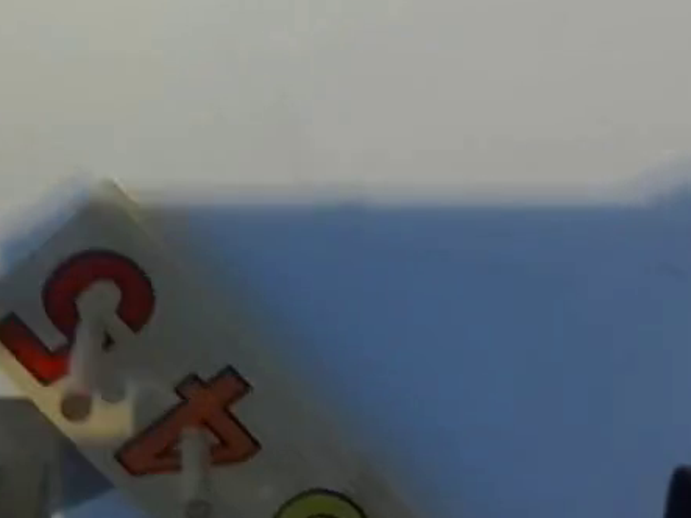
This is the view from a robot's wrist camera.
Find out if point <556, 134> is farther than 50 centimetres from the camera no
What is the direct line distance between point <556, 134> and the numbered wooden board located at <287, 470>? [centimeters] 10.9 centimetres
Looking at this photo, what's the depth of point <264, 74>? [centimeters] 28.2 centimetres
